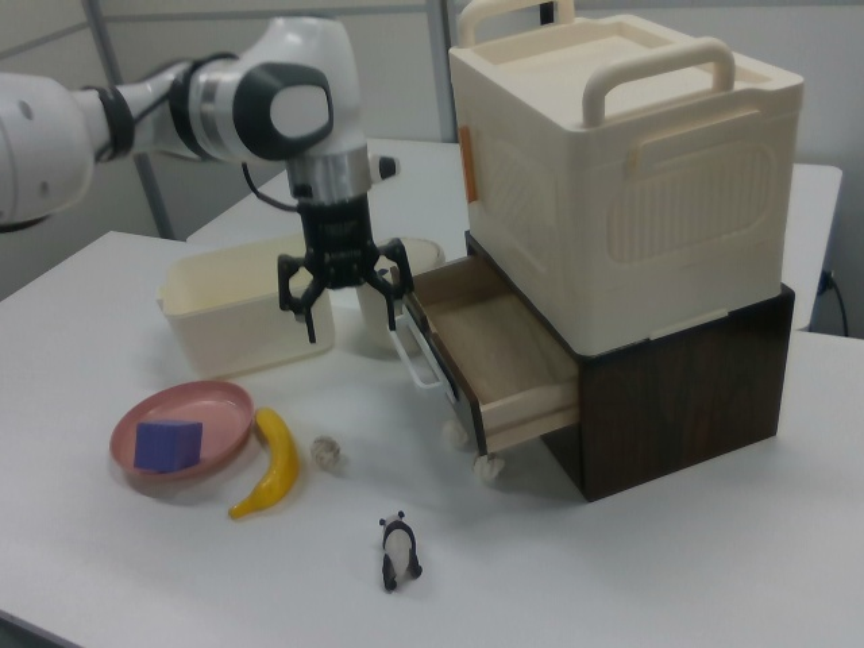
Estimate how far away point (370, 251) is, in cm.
90.4
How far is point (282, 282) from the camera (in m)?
0.897
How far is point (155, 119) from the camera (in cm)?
78.3
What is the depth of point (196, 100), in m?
0.756
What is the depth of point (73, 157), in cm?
59.2
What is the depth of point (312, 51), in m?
0.782
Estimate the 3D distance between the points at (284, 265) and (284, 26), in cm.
24.7
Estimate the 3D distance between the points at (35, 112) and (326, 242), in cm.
34.5
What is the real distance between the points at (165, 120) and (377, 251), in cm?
25.7
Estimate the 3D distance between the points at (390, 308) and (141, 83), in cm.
34.8
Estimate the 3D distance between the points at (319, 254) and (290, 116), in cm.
18.4
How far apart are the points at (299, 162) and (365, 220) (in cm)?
9.4
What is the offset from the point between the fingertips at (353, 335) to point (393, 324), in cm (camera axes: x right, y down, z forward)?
4.7, -1.2, -0.7
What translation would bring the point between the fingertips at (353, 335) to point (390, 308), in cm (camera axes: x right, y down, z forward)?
4.4, -3.1, -1.5
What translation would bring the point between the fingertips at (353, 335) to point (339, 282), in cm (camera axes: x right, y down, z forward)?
-1.1, -5.9, -3.8
